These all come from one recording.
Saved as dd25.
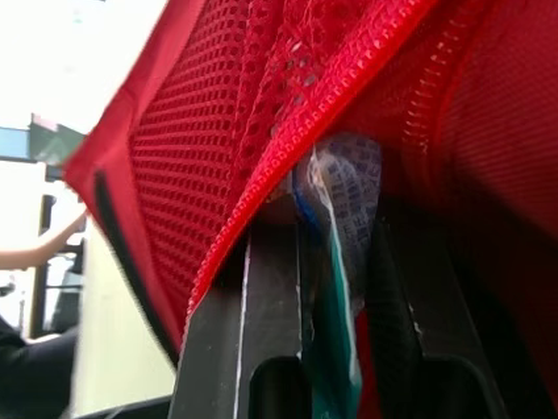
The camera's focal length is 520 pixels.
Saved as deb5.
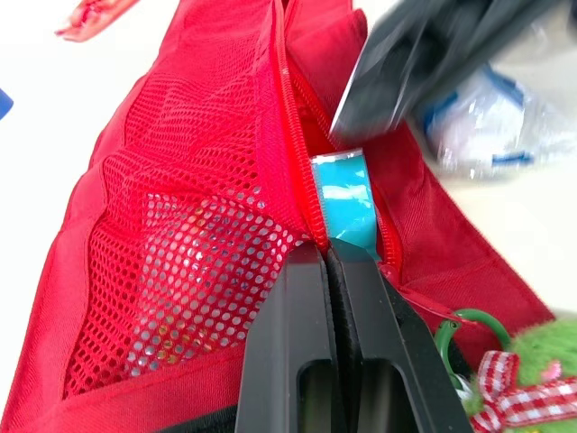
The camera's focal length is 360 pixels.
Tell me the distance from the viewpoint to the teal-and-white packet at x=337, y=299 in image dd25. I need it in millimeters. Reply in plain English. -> The teal-and-white packet at x=337, y=299 in image dd25 sits 70 mm from the camera.
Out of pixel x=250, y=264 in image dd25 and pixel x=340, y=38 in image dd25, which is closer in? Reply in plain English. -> Between pixel x=250, y=264 in image dd25 and pixel x=340, y=38 in image dd25, the lens is nearest to pixel x=250, y=264 in image dd25.
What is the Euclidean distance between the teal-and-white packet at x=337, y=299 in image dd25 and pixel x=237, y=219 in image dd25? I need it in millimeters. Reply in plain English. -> The distance of the teal-and-white packet at x=337, y=299 in image dd25 from pixel x=237, y=219 in image dd25 is about 18 mm.
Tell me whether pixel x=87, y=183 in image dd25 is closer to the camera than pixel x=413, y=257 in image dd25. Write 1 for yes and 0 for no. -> 0
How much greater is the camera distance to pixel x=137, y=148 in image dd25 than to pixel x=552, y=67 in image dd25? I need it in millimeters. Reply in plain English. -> With pixel x=552, y=67 in image dd25 set to zero depth, pixel x=137, y=148 in image dd25 sits at 119 mm.
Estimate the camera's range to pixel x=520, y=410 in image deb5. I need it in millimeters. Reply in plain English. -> The camera is separated from pixel x=520, y=410 in image deb5 by 74 mm.
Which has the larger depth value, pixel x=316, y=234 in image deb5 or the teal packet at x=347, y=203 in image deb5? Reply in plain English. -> For pixel x=316, y=234 in image deb5 versus the teal packet at x=347, y=203 in image deb5, the deeper object is the teal packet at x=347, y=203 in image deb5.
